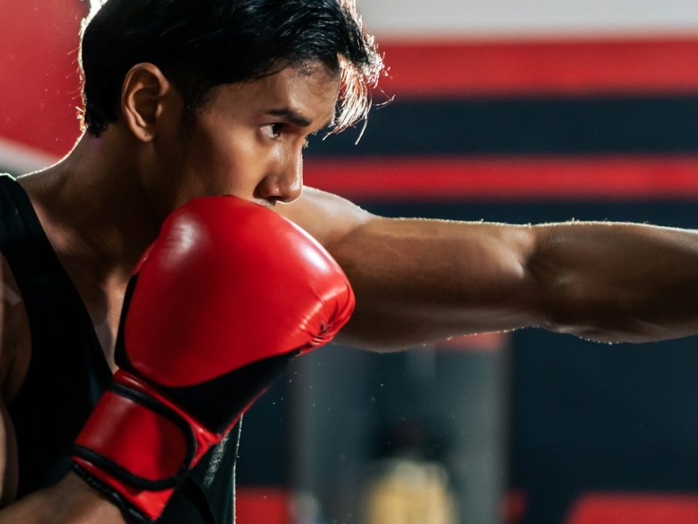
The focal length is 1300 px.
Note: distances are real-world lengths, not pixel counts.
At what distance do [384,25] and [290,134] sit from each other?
328 centimetres

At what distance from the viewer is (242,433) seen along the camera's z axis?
4.61 m

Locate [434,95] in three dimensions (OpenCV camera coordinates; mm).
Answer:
(307, -599, 4647)

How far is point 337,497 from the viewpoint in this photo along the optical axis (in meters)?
4.45

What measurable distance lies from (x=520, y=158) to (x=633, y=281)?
2.90 m

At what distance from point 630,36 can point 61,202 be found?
334 centimetres

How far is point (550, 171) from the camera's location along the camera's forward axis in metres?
4.51

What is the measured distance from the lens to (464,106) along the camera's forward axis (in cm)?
462

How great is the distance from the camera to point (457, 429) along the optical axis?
4345 mm

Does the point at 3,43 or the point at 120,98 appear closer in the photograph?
the point at 120,98

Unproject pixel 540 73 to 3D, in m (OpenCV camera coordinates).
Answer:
(0.68, -0.67, 4.57)

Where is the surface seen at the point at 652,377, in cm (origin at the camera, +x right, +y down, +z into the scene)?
(101, 38, 431)

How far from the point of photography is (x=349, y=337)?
74.4 inches

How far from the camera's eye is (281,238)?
1.36m

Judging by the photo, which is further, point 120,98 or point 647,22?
point 647,22

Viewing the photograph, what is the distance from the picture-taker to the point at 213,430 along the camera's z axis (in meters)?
1.27

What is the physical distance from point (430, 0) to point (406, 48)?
0.19 metres

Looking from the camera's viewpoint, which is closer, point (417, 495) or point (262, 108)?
point (262, 108)

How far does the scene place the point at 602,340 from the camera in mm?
1718

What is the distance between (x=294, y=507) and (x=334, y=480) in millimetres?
171

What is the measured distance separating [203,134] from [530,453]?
3109 millimetres
